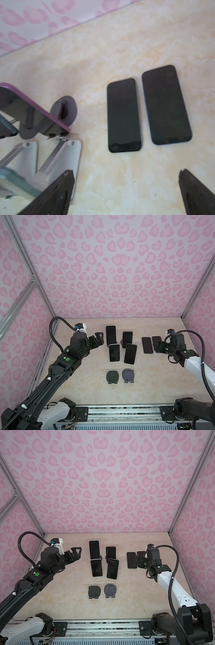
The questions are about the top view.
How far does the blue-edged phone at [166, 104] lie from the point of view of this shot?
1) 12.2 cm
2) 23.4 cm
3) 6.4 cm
2)
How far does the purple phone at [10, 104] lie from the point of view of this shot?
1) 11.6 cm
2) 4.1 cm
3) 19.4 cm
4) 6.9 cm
3)
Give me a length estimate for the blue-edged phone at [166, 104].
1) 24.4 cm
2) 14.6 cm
2)
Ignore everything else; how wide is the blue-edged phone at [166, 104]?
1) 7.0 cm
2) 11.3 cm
1)
